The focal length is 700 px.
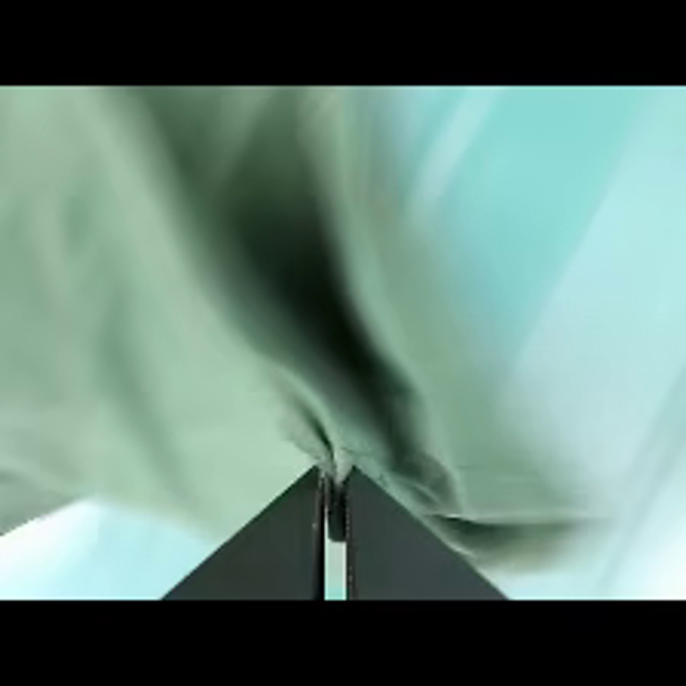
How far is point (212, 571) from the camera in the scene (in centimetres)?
11.2

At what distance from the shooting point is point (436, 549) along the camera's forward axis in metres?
0.123

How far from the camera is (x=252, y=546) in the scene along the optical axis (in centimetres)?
12.1

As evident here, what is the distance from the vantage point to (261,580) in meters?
0.109

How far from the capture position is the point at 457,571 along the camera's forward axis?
0.115 meters

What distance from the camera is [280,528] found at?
5.09 inches

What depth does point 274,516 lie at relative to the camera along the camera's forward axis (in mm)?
135

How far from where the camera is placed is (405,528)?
133 millimetres

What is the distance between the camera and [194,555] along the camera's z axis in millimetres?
344
